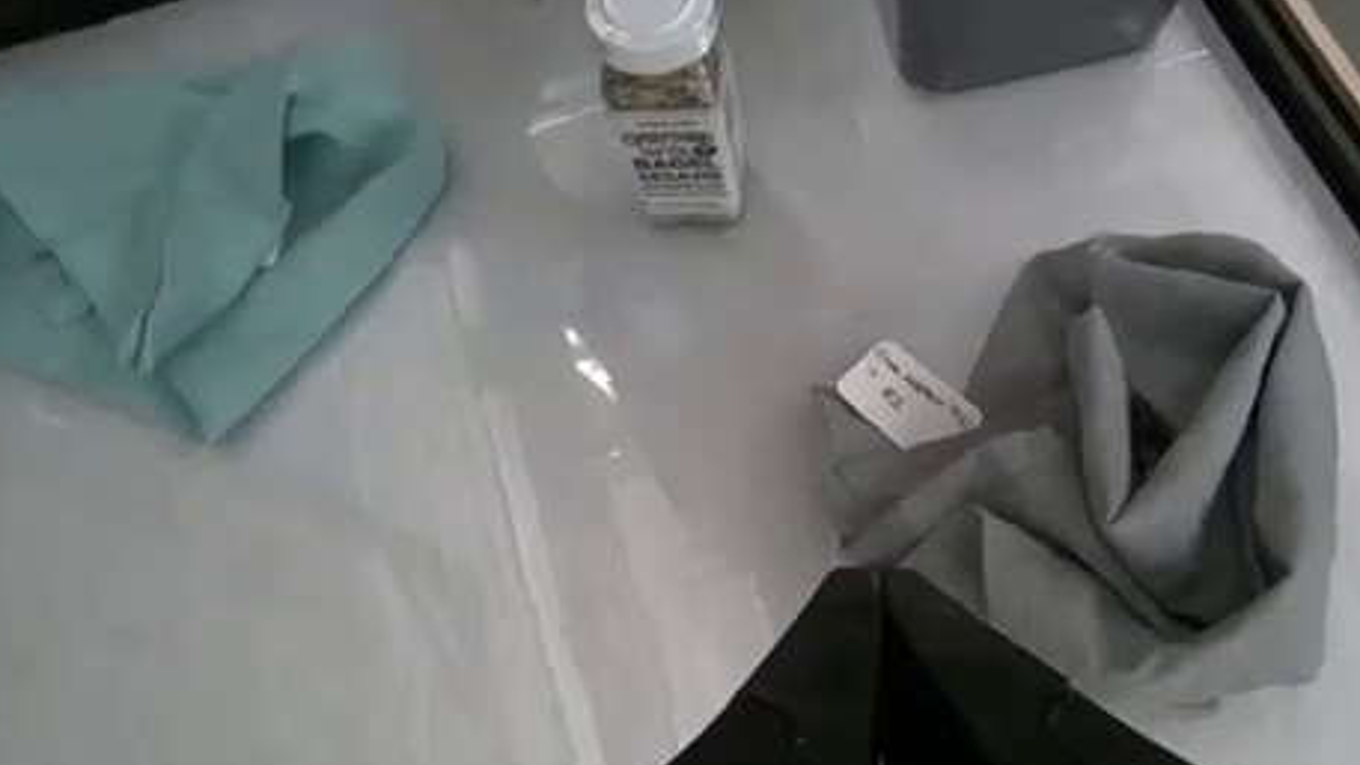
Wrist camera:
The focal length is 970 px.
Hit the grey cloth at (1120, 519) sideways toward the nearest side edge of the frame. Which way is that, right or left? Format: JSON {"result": "right"}
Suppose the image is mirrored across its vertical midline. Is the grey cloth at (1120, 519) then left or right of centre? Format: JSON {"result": "left"}
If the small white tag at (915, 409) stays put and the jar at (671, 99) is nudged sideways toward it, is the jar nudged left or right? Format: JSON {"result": "right"}
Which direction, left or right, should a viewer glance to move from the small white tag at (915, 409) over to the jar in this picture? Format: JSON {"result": "left"}
